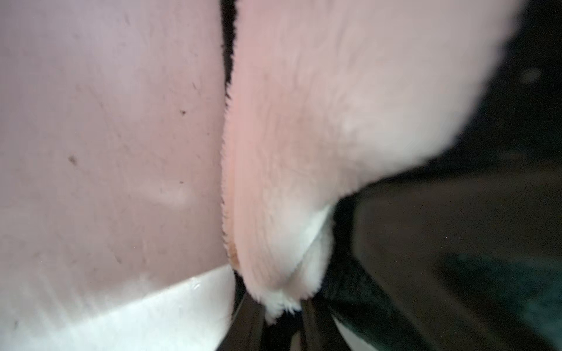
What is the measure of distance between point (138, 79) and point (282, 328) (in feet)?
0.31

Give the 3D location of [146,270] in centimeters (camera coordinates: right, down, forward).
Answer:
(-5.4, 3.7, 7.9)

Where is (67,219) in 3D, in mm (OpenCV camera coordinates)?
(-68, 14, 62)

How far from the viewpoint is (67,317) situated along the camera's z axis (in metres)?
0.07

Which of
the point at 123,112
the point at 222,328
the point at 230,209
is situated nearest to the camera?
the point at 123,112

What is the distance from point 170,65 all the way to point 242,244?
64mm

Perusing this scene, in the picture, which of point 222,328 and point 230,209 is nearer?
point 230,209

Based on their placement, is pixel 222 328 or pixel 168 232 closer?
pixel 168 232

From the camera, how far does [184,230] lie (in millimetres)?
81

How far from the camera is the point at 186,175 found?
76 millimetres

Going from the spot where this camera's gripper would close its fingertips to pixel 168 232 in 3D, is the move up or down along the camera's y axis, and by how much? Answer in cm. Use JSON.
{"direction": "up", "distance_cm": 2.8}

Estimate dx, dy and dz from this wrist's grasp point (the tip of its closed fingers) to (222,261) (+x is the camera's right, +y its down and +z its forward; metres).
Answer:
(-0.028, -0.011, -0.001)

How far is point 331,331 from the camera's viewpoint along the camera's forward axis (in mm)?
61

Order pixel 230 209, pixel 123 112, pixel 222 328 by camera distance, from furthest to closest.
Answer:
pixel 222 328 > pixel 230 209 > pixel 123 112

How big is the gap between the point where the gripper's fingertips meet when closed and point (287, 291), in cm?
2.2

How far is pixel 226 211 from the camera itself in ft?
0.28

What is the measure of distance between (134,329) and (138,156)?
0.07 m

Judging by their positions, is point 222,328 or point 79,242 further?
point 222,328

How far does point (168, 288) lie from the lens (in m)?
0.09

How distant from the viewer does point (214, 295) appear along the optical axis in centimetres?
9.8

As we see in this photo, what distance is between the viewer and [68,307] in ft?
0.23

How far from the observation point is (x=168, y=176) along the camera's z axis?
0.07 m

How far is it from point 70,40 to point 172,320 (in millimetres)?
105

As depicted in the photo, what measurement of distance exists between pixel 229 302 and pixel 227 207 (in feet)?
0.18

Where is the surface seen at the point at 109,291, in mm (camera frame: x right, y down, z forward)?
(-65, 42, 74)
